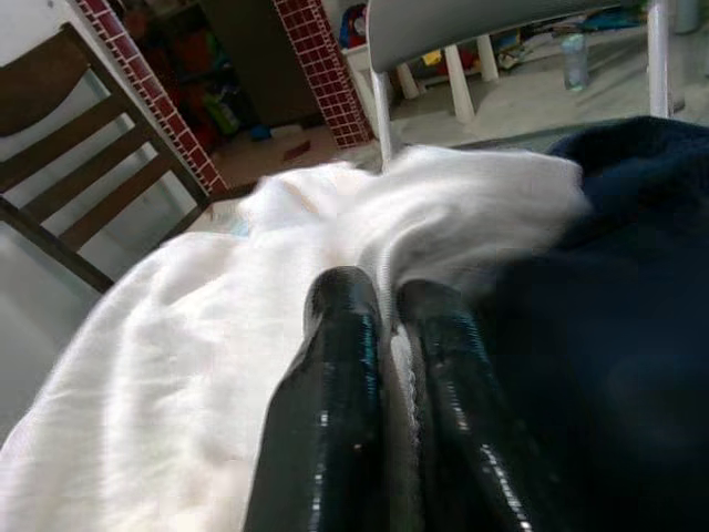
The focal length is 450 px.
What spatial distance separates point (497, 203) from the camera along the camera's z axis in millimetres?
110

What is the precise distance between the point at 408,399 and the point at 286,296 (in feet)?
0.163

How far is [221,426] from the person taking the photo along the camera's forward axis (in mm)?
97

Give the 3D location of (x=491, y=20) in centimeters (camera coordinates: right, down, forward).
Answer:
(20.2, -36.9, 67.3)

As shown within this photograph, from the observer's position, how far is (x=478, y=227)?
10.8cm

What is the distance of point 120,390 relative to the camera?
0.119 meters

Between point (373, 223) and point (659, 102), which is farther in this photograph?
point (659, 102)

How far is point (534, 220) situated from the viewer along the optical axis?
0.376 ft

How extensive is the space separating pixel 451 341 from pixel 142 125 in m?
1.167

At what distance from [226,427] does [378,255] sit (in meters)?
0.050

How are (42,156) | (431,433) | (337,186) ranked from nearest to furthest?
(431,433) < (337,186) < (42,156)

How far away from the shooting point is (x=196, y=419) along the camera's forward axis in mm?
102

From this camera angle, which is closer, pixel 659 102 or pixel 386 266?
pixel 386 266

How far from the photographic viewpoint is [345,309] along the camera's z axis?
75mm

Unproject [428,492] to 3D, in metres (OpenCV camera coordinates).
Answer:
(0.010, 0.033, 0.065)

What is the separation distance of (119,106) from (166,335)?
1.105 m

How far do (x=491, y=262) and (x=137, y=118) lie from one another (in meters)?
1.140

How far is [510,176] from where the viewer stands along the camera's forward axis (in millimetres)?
112

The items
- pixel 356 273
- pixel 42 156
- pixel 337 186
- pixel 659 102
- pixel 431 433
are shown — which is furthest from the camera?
pixel 42 156

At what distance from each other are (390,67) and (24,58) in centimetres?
74.6

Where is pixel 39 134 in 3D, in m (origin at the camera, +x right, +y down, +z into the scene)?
(-0.650, -0.267, 0.912)

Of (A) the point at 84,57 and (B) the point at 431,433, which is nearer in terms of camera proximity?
(B) the point at 431,433

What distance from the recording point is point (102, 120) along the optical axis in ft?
3.292
